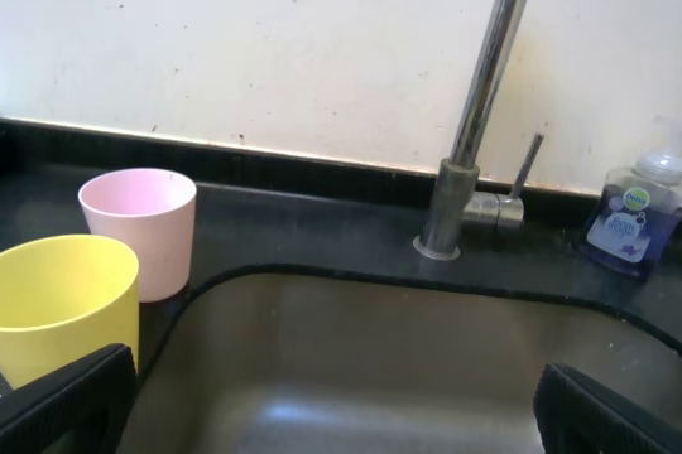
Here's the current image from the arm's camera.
How far is it from the fingertips to the pink cup? Use centimeters.
around 25.3 cm
How far is it from the fingertips to the faucet? Use centimeters.
around 30.5 cm
How far is it from the fingertips to the soap bottle? Use centimeters.
around 42.9 cm
